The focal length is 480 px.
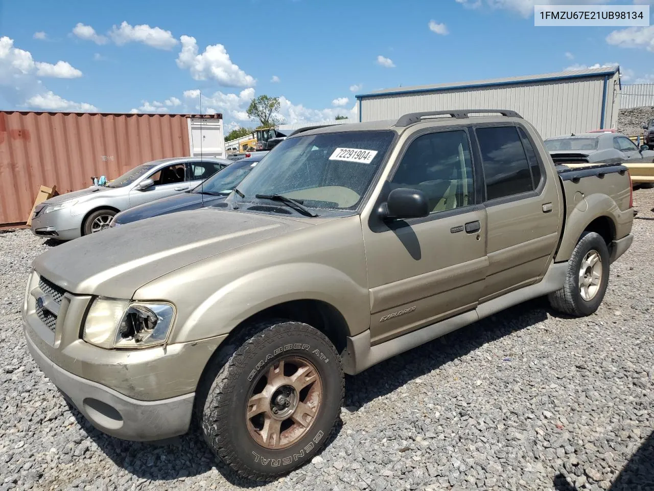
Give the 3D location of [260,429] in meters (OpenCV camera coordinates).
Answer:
(-0.35, 0.97, 2.50)

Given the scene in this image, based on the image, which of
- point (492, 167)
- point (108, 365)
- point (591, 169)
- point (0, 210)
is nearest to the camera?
point (108, 365)

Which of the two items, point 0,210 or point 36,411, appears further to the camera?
point 0,210

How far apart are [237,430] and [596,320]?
3802mm

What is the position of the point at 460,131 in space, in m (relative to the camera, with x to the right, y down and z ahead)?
(1.00, -0.86, 3.57)

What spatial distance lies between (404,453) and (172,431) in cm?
132

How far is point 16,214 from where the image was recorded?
488 inches

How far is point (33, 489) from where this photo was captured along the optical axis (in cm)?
256

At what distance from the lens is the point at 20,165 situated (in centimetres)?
1220

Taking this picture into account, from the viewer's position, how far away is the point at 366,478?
2.55 metres

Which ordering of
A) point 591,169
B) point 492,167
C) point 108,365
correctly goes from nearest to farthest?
point 108,365
point 492,167
point 591,169

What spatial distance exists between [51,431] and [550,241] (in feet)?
13.1

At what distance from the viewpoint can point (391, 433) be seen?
293cm

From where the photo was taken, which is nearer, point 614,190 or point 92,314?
point 92,314

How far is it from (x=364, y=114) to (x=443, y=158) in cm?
2731

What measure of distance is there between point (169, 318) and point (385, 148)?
1765 mm

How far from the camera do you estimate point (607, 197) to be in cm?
461

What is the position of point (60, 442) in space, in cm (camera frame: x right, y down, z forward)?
(-165, 121, 294)

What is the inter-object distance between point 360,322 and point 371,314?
10 centimetres

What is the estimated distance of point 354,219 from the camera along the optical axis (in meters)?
2.80

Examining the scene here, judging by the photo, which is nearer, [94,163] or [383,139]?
[383,139]

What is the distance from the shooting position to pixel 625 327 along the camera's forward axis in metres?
4.38

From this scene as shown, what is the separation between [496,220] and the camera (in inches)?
139
